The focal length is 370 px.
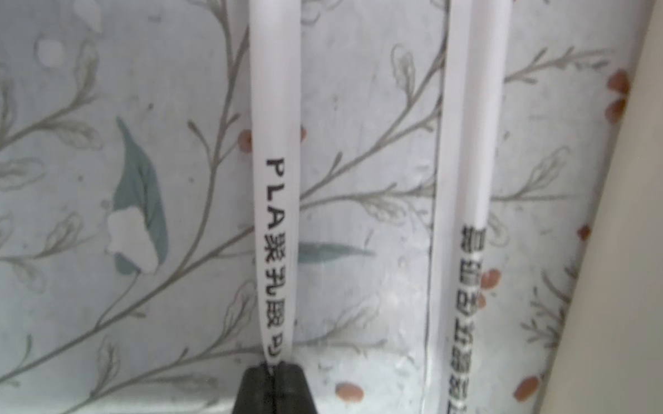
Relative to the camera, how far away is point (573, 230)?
9.9 cm

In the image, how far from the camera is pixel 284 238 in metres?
0.086

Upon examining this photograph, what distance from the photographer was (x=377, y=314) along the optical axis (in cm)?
10.0

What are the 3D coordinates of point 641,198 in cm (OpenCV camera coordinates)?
(6.5, -0.2, 8.9)

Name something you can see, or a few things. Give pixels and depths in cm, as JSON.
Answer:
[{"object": "loose straw", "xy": [274, 75], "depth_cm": 7.5}]

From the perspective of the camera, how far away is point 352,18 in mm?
77

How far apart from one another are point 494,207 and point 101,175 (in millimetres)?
90

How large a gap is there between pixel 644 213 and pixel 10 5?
13.6 centimetres

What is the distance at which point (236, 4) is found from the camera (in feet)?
0.229

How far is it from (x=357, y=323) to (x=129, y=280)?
56mm

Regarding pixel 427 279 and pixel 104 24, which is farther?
pixel 427 279

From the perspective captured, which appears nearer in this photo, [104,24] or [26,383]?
[104,24]

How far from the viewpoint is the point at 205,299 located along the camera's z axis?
88mm

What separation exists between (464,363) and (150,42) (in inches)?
4.18

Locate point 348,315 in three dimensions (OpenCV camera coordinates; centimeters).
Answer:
(0.3, 2.6, 9.8)

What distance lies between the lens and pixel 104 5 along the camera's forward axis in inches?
2.58

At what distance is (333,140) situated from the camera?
0.084m
